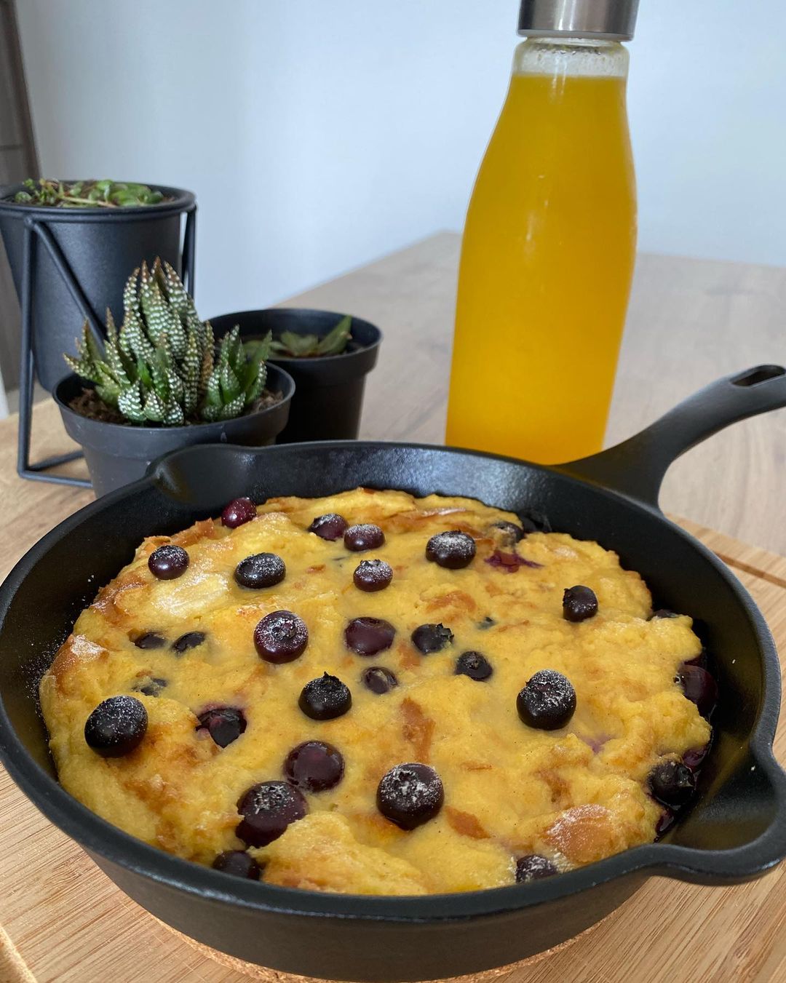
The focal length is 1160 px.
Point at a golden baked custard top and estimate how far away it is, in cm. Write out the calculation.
Location: (380, 695)
Edge pixels: (41, 685), (704, 710)
Span in pixels = √((704 − 41)² + (710 − 685)²) = 663 px
Real span ≈ 18.5 cm
Depth = focal length × real span / span in pixels = 1160 × 18.5 / 663 = 32.4 cm
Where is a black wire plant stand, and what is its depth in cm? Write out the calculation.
Location: (84, 305)
Edge pixels: (17, 472), (119, 209)
Span in pixels = √((119 − 17)² + (472 − 209)²) = 282 px
Real span ≈ 11.4 cm
Depth = focal length × real span / span in pixels = 1160 × 11.4 / 282 = 46.9 cm
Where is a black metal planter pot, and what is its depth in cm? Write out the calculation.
Location: (154, 442)
Edge pixels: (72, 439), (288, 415)
Span in pixels = √((288 − 72)² + (439 − 415)²) = 217 px
Real span ≈ 7.6 cm
Depth = focal length × real span / span in pixels = 1160 × 7.6 / 217 = 40.6 cm
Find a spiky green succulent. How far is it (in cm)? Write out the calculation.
Location: (169, 358)
Edge pixels: (84, 324), (260, 394)
Span in pixels = √((260 − 84)² + (394 − 324)²) = 189 px
Real span ≈ 6.8 cm
Depth = focal length × real span / span in pixels = 1160 × 6.8 / 189 = 41.7 cm
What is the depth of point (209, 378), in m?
0.418
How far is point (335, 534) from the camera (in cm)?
38.4
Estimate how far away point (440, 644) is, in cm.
34.1
